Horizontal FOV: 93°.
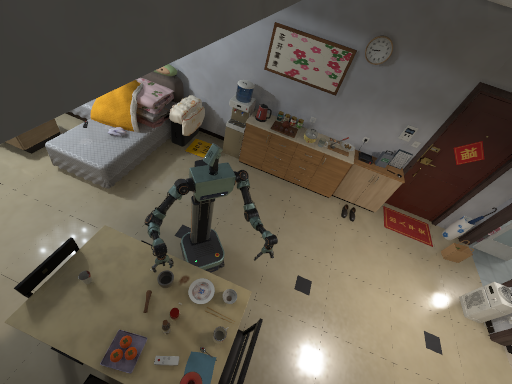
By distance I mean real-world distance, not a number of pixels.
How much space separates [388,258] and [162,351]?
3.155 m

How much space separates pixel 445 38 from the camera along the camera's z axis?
2.628 meters

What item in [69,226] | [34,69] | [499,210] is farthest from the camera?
[499,210]

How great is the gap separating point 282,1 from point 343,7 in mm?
1666

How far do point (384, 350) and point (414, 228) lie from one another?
7.102 feet

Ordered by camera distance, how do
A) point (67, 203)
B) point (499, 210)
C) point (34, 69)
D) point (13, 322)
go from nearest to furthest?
1. point (34, 69)
2. point (13, 322)
3. point (67, 203)
4. point (499, 210)

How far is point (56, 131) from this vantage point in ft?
11.850

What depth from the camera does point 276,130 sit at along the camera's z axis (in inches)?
139.85

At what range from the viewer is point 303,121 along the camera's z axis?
3683 millimetres

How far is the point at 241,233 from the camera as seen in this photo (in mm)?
3251

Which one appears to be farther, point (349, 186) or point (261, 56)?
point (349, 186)

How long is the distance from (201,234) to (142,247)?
691mm

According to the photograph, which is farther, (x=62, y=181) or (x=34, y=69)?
(x=62, y=181)

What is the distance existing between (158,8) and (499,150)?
4290mm

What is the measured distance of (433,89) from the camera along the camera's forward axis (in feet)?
9.705

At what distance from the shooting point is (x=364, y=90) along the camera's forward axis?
3.216 meters

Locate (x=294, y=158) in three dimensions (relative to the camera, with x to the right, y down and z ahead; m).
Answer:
(0.591, -0.514, 3.722)

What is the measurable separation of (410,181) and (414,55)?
6.171ft

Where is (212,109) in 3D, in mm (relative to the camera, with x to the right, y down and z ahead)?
(-751, -1425, 4190)

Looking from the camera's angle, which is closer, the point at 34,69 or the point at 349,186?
the point at 34,69

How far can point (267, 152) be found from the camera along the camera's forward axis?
3819 millimetres

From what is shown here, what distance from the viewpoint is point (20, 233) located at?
2652 mm

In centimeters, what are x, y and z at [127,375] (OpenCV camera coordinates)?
(-78.9, 112.6, 148.9)
